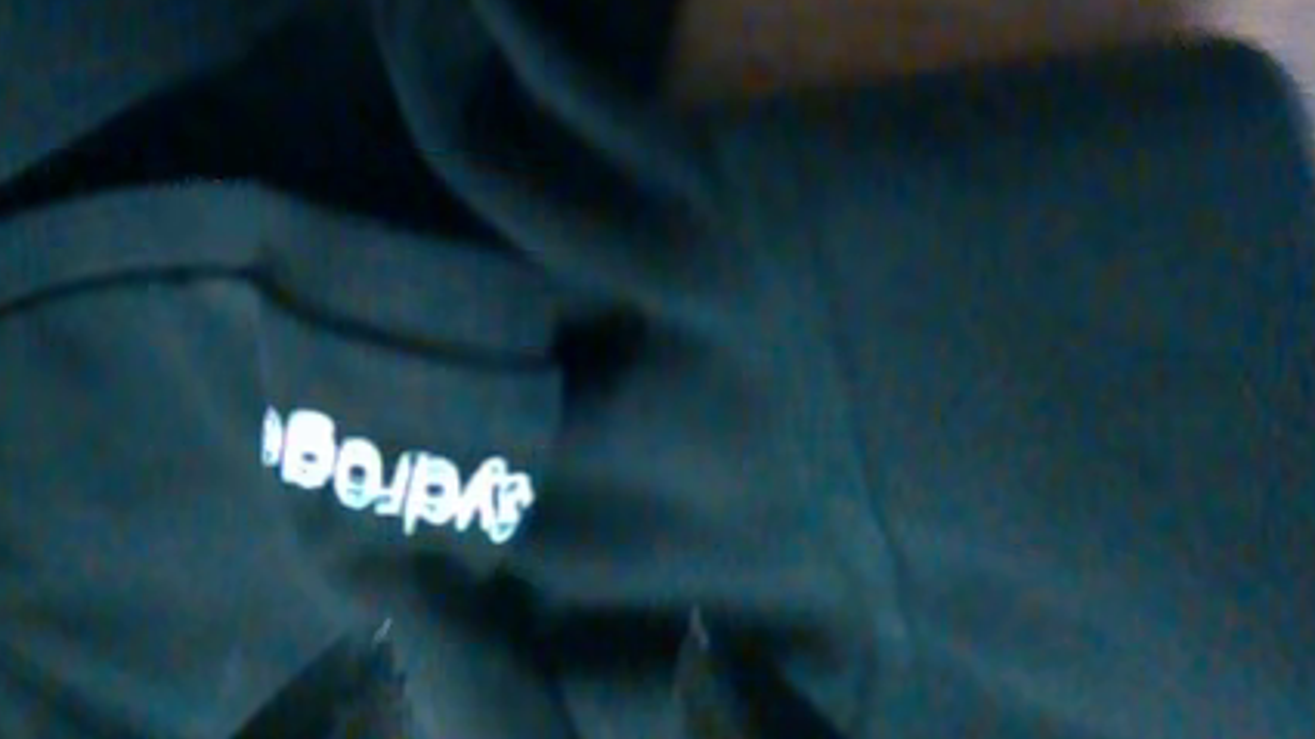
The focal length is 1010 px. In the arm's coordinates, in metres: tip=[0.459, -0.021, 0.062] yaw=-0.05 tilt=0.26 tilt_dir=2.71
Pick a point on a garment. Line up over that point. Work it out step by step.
Garment: at (190, 307)
Spot straight below the gripper: (633, 416)
Gap right in the picture ~ -0.073 m
Gap up in the picture ~ 0.010 m
Picture right, in the arm's axes = (cos(yaw), sin(yaw)) = (cos(-0.05), sin(-0.05)) = (0.999, -0.050)
Picture up, in the arm's axes = (-sin(yaw), cos(yaw)) = (0.050, 0.999)
Move = gap right * picture right + gap up * picture up = -0.073 * (0.999, -0.050) + 0.010 * (0.050, 0.999) = (-0.072, 0.014) m
Goal = tip + move = (0.459, -0.021) + (-0.072, 0.014) = (0.387, -0.007) m
Length of the move = sqrt((-0.072)**2 + 0.014**2) = 0.073 m
Lined up before moving (within 0.02 m)? 0.073 >= 0.02, so no
